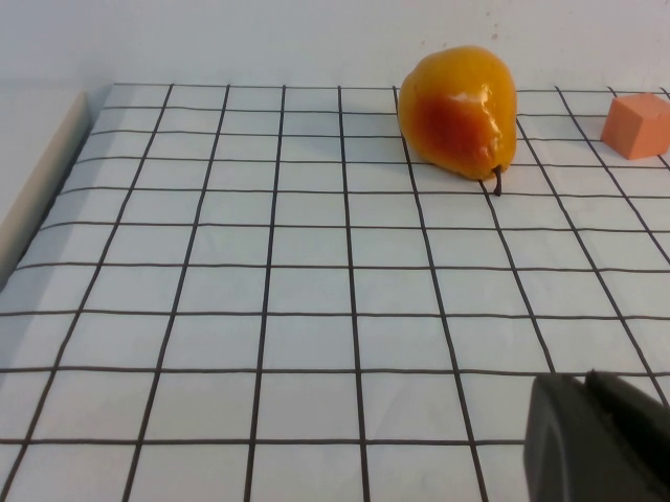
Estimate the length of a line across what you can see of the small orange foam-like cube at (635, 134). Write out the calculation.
Physical size ≈ 5.0 cm
Endpoints: (635, 94), (635, 159)
Apparent size = 159 − 94 = 65 px
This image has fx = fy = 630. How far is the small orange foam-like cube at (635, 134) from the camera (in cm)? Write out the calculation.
Depth = focal length × physical size / apparent size = 630 × 5.0 / 65 = 48.5 cm
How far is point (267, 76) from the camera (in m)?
0.571
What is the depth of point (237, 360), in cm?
32.7
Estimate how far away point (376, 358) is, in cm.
33.0
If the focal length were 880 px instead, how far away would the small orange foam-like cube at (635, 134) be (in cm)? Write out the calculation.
Depth = focal length × physical size / apparent size = 880 × 5.0 / 65 = 67.7 cm
